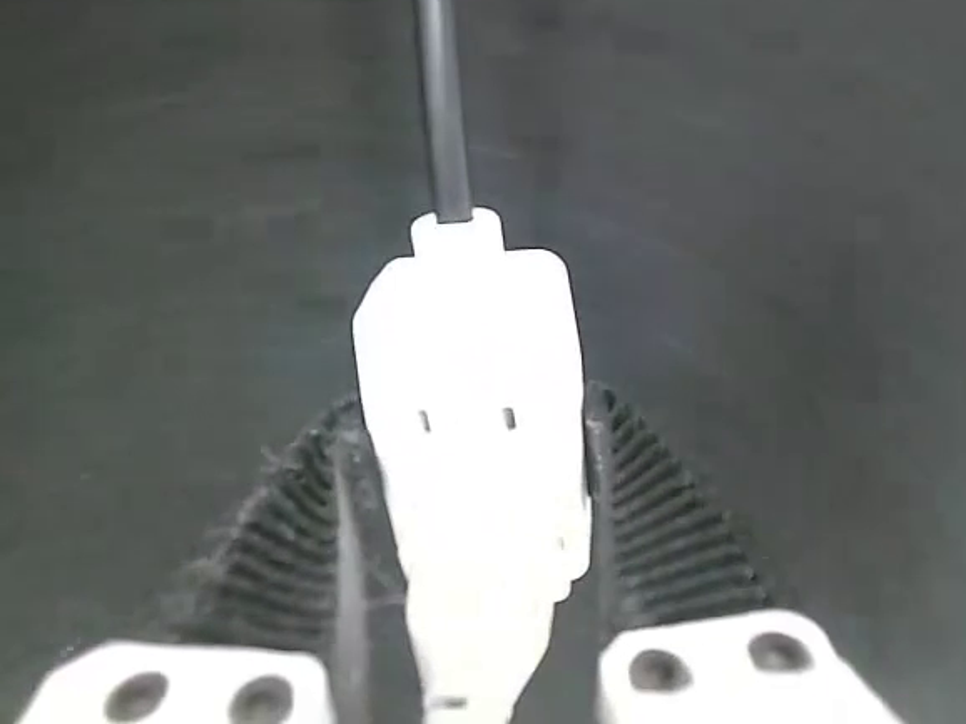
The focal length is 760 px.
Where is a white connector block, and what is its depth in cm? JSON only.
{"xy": [465, 335], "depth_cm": 10.6}
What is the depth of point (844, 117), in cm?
14.8
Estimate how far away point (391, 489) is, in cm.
11.0
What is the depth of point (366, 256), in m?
0.137
